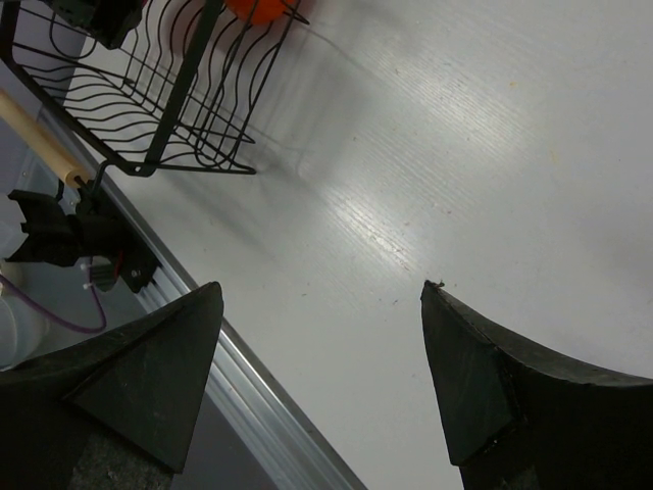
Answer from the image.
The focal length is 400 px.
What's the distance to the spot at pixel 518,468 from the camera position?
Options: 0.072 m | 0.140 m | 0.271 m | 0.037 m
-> 0.072 m
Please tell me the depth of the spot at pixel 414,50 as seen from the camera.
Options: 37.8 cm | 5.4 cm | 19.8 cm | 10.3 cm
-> 37.8 cm
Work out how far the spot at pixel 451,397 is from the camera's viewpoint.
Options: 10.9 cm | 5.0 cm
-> 10.9 cm
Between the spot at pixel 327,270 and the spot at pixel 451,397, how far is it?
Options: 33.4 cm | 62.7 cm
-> 33.4 cm
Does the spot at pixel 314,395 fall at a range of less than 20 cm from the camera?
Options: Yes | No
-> No
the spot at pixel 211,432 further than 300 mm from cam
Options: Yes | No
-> Yes
